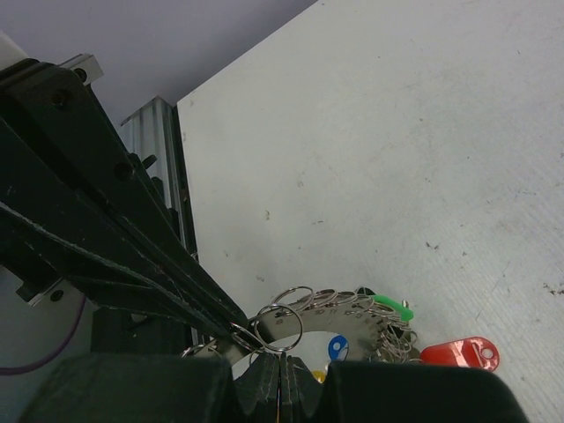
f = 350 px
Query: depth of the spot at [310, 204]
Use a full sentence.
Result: The camera sees the spot at [310, 204] at a depth of 12.9 in.
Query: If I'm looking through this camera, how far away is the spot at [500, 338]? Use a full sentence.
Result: The camera is separated from the spot at [500, 338] by 8.3 in.
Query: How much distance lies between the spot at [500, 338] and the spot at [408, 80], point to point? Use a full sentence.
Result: The Euclidean distance from the spot at [500, 338] to the spot at [408, 80] measures 9.4 in.
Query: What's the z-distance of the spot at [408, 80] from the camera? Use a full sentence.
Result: The distance between the lens and the spot at [408, 80] is 13.2 in.
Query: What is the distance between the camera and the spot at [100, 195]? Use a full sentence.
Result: In this image, the depth of the spot at [100, 195] is roughly 4.9 in.
